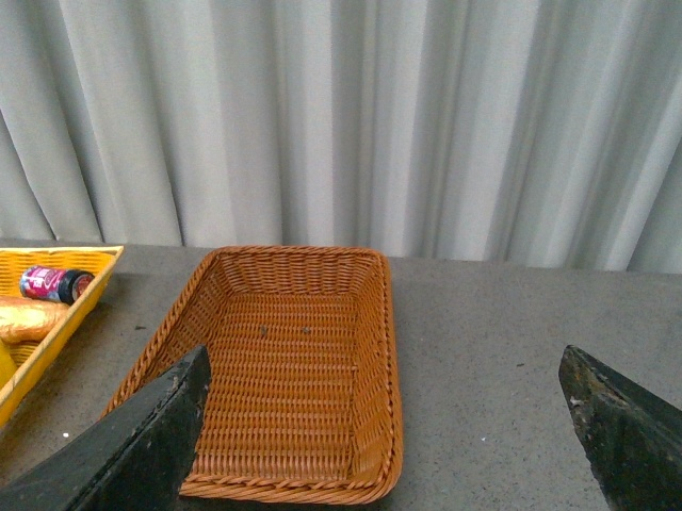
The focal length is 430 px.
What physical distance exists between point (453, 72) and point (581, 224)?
0.313m

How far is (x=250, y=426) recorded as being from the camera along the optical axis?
0.397 meters

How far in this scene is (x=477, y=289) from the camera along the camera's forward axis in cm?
63.0

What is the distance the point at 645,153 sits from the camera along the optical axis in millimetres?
599

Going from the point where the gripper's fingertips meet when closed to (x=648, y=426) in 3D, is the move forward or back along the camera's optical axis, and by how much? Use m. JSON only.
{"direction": "back", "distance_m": 0.027}

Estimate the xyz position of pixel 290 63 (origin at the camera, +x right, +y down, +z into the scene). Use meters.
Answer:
(-0.072, -0.276, 0.590)

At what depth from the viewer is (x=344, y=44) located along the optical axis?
0.570 meters

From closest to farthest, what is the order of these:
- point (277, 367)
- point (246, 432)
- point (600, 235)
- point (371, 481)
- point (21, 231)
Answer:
1. point (371, 481)
2. point (246, 432)
3. point (277, 367)
4. point (600, 235)
5. point (21, 231)

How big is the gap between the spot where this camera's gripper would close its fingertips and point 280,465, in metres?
0.311

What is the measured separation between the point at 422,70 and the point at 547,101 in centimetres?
19.2

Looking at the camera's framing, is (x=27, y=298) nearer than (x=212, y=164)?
Yes

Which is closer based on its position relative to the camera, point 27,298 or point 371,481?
point 371,481

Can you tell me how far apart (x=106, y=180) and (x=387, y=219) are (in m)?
0.461

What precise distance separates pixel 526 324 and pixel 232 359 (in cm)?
37.7

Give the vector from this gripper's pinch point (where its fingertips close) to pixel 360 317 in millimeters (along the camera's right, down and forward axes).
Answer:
(16, 48, 426)

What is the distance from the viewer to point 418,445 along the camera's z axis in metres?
0.396

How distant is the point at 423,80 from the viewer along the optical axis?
57.7 centimetres

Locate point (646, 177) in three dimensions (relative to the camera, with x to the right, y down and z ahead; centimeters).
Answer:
(43.9, -12.0, 60.5)

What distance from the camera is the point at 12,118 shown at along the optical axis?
60.5 centimetres

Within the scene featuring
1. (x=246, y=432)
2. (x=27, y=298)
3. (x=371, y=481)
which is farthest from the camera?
(x=27, y=298)

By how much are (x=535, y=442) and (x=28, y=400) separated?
1.697 feet

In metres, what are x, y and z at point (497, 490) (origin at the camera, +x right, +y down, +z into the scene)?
(0.133, 0.197, 0.360)

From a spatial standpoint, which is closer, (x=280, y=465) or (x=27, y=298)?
(x=280, y=465)

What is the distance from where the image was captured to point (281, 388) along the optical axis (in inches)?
17.30

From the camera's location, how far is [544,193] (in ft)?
2.176

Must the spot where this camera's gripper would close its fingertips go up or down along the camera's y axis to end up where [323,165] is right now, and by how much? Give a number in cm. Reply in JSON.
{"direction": "up", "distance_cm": 16.8}

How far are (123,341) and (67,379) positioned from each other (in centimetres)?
7.2
